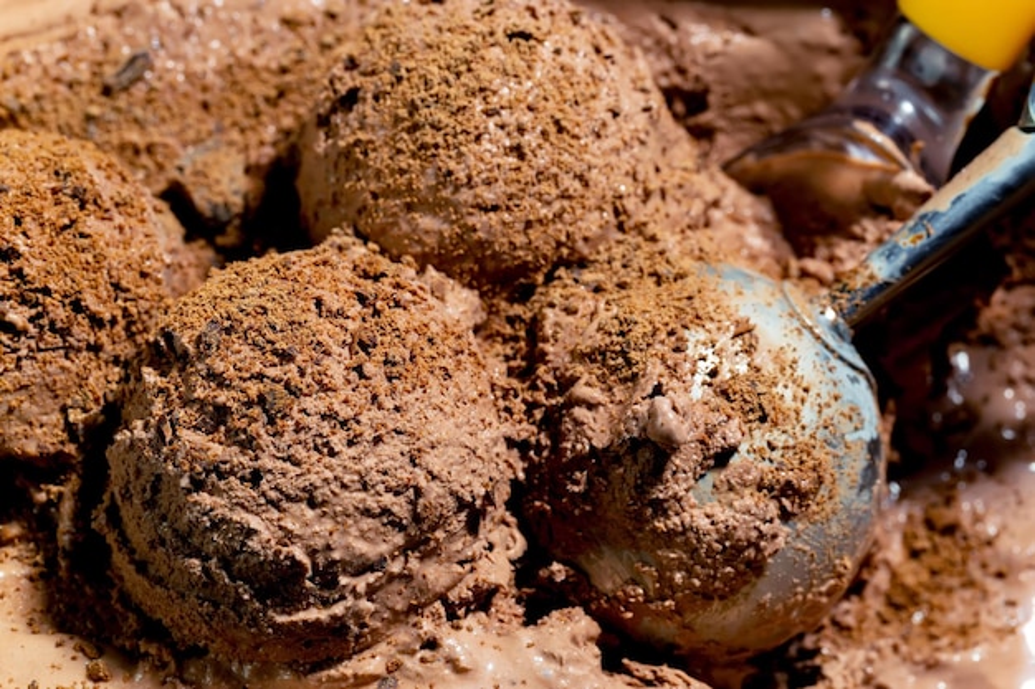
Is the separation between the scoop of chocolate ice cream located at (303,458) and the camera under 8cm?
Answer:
no
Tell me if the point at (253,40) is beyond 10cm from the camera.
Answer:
yes
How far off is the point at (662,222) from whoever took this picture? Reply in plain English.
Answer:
It's about 22.2cm away.
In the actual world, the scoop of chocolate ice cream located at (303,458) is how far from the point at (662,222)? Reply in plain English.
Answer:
Looks like 6.6cm.
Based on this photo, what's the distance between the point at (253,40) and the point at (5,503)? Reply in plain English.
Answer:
Close to 8.3cm.
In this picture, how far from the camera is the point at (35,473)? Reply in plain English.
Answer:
21.3cm.
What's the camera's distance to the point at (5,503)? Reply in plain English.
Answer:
Depth: 21.7cm.
